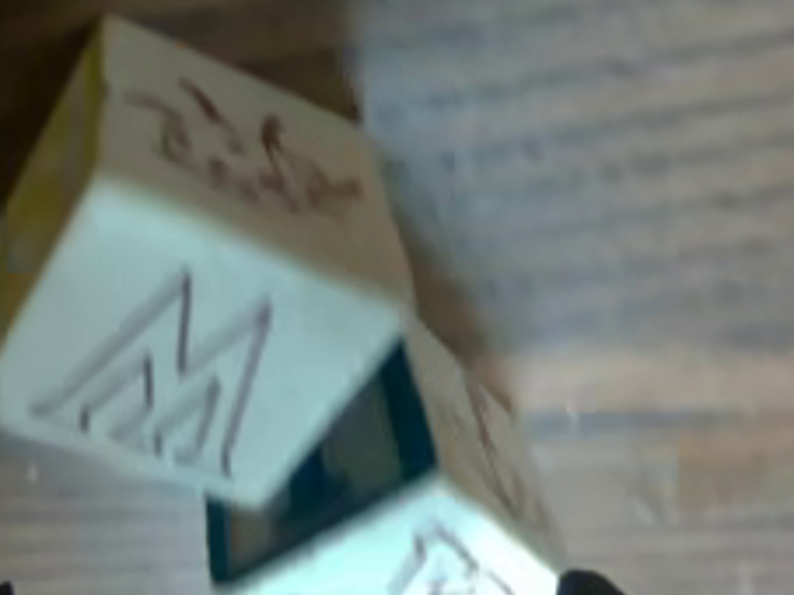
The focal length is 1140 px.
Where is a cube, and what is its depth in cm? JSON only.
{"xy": [197, 295], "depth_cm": 9.5}
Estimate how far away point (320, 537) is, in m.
0.116
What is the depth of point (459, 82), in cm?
11.9
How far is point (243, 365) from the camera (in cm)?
10.0
